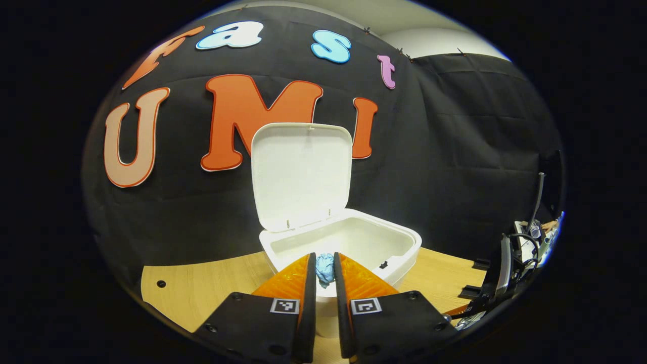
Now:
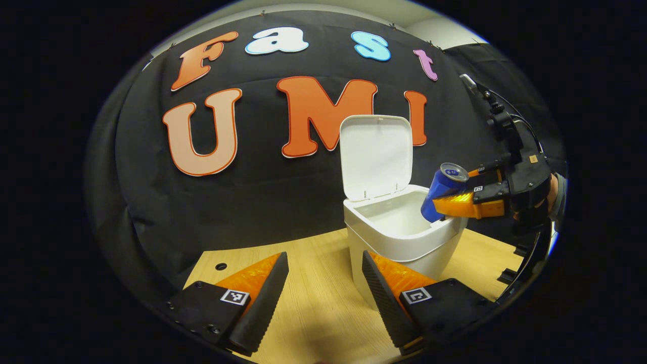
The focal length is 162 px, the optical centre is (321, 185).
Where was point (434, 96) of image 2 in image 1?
[387, 106]
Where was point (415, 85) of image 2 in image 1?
[368, 92]
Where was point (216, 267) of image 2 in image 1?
[157, 284]
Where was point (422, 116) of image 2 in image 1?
[370, 126]
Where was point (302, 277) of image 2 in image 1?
hidden
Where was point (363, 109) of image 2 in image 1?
[301, 116]
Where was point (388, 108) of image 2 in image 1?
[331, 116]
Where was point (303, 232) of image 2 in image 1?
[232, 252]
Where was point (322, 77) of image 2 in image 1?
[261, 76]
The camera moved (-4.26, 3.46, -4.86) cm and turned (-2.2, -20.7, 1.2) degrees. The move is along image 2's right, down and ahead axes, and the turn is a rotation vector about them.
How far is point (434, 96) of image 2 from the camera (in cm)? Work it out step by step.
In image 1: (387, 106)
Lens distortion: too large to triangulate
Depth by eye ≈ 39.6 cm
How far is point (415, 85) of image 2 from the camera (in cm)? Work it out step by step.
In image 1: (368, 92)
Lens distortion: too large to triangulate
Depth by eye ≈ 38.1 cm
